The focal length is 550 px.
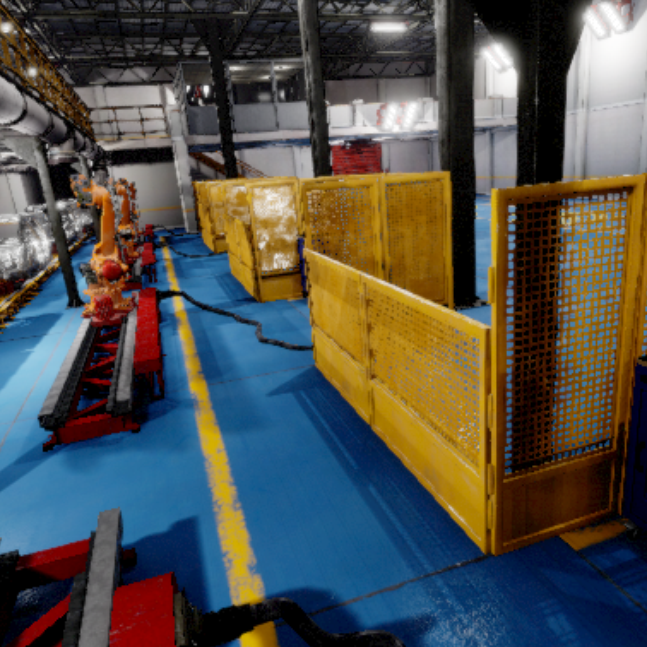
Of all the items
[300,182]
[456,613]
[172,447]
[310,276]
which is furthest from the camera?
[300,182]

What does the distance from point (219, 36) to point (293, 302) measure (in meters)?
15.2

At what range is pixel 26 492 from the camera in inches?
187

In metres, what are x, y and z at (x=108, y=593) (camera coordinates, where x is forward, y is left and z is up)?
(2.90, 1.12, -1.42)

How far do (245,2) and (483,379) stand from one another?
22.8m

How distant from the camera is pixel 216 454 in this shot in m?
5.04

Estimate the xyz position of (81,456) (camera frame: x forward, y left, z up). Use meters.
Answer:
(5.28, 2.27, -1.26)

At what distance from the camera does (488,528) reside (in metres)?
3.34

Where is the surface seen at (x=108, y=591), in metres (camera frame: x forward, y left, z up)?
(2.91, 1.12, -1.42)

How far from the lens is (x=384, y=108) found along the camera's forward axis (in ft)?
88.8

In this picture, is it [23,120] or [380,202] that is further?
[23,120]

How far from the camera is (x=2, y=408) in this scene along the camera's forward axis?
6.67 meters

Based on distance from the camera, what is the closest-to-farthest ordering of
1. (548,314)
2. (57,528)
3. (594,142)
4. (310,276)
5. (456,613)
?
1. (456,613)
2. (548,314)
3. (57,528)
4. (310,276)
5. (594,142)

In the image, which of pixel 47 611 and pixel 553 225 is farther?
pixel 47 611

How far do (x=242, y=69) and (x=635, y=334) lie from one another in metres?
26.7

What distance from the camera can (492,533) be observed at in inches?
133

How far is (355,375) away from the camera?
219 inches

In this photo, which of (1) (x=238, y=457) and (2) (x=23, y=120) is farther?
(2) (x=23, y=120)

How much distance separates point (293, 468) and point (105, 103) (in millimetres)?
35106

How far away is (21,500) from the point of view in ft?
15.1

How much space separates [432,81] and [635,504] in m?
40.5

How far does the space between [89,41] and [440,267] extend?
27.8 metres

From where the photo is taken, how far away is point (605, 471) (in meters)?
3.52
